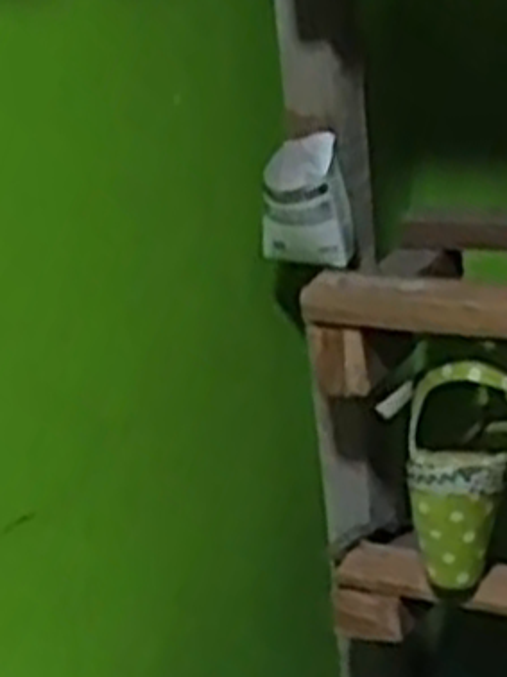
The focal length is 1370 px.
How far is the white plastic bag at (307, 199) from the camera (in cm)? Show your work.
Endpoints: (319, 130), (319, 266)
Physical size ≈ 8.7 cm
Size in the image = 266 − 130 = 136 px
Depth = focal length × physical size / size in the image = 1370 × 8.7 / 136 = 87.6 cm
